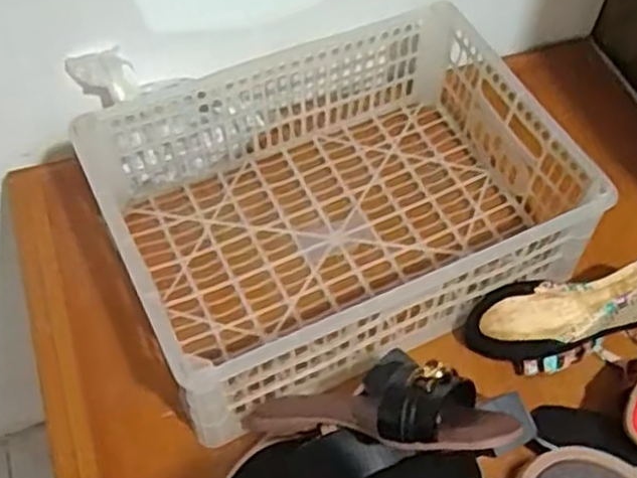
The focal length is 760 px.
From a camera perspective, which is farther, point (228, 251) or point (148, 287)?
point (228, 251)

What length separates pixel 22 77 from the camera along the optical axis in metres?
0.849

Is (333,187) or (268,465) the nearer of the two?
(268,465)

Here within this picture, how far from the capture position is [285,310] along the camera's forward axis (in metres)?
0.790

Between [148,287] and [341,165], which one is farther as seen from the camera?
[341,165]

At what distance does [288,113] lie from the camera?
0.900m

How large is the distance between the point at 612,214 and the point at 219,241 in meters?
0.462

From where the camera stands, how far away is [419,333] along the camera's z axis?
766mm

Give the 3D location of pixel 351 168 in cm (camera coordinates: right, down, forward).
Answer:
(3.9, -8.3, 89.7)

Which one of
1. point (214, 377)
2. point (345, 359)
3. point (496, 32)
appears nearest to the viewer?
point (214, 377)

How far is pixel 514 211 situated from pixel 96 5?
1.653 ft

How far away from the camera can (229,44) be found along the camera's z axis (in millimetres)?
886

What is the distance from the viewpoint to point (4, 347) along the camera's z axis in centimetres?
101.2

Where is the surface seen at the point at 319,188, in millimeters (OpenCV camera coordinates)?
(1, -58, 884)

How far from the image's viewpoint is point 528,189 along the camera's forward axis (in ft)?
2.728

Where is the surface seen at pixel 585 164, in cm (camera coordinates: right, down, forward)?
(26.1, -7.3, 73.5)

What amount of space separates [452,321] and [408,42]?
1.083 feet

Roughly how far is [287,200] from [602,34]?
529 millimetres

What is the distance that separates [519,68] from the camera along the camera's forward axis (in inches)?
39.49

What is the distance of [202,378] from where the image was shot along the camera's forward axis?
602mm

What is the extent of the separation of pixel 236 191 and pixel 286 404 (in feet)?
0.904

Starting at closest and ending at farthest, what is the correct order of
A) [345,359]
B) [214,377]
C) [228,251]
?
[214,377]
[345,359]
[228,251]

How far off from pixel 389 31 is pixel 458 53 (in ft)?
0.271
